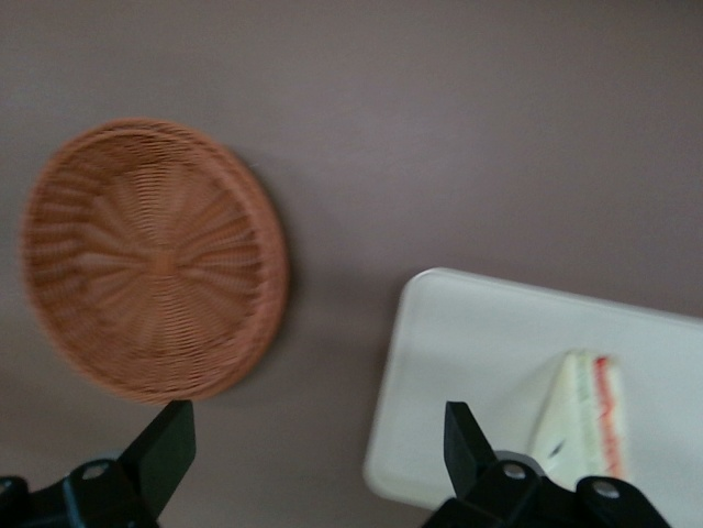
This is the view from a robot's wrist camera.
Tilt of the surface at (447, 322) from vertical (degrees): 90
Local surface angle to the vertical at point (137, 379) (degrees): 33
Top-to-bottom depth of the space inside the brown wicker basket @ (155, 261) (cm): 4.6
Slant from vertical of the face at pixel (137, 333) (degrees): 88
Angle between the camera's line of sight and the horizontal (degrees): 79
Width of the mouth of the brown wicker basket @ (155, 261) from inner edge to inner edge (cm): 27.2
